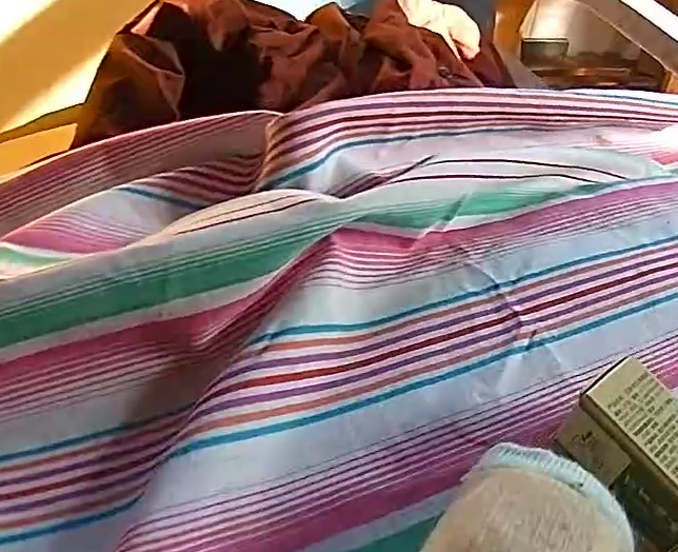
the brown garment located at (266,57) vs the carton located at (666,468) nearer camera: carton
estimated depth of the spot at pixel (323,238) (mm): 240
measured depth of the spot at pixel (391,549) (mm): 183
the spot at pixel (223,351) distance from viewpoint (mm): 213
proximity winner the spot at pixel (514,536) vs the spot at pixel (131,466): spot at pixel (514,536)
